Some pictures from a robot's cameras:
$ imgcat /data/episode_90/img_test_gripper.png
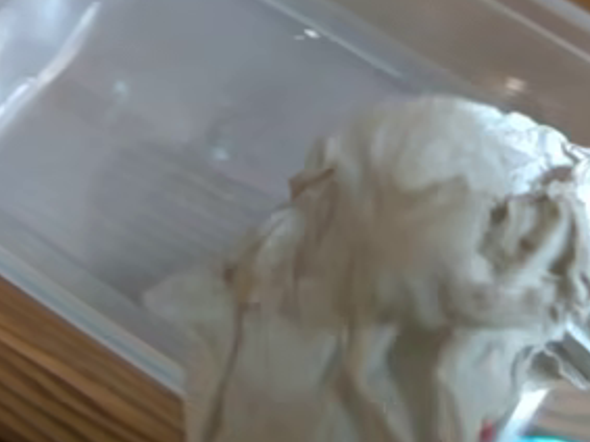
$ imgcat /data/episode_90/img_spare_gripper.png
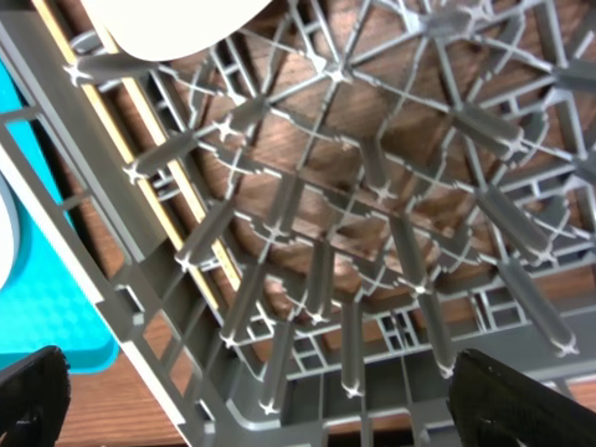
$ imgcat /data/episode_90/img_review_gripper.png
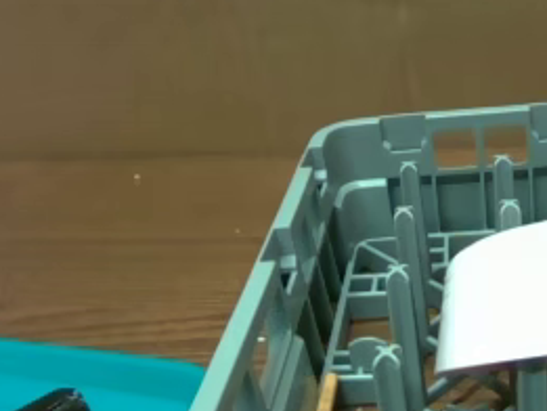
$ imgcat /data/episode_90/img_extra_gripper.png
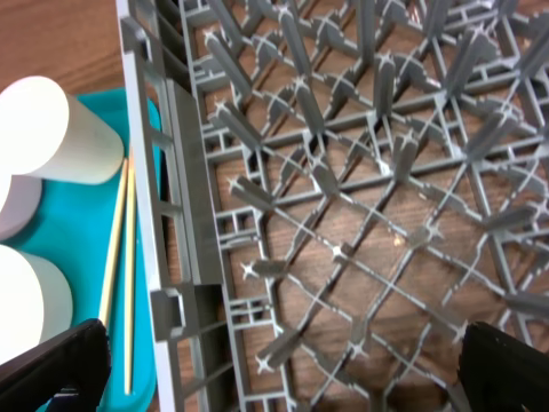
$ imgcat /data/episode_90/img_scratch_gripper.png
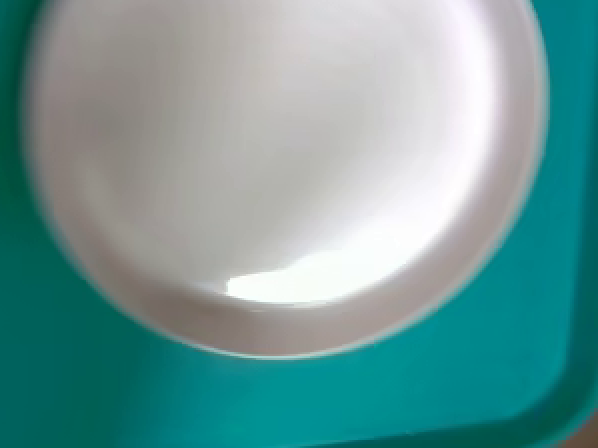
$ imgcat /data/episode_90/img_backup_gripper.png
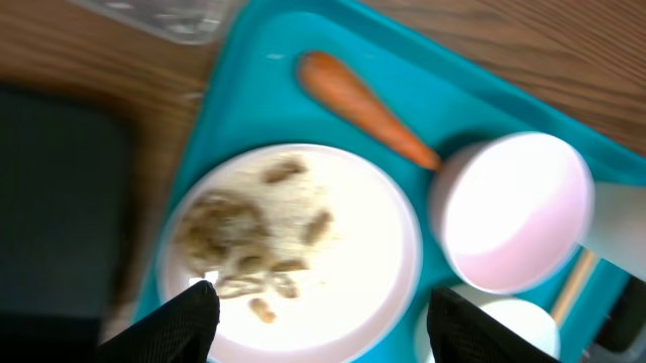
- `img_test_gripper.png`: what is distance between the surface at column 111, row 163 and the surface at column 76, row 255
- ~2 in.
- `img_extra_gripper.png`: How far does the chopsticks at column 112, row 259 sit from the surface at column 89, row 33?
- ~10 in.
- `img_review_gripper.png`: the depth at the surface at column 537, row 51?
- ~22 in.
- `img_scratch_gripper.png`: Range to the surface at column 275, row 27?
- ~9 in.
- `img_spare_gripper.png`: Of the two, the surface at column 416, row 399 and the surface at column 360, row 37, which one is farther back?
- The surface at column 416, row 399.
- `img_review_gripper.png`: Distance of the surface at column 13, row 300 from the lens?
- ~21 in.
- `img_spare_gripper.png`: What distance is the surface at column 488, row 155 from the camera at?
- ~10 in.
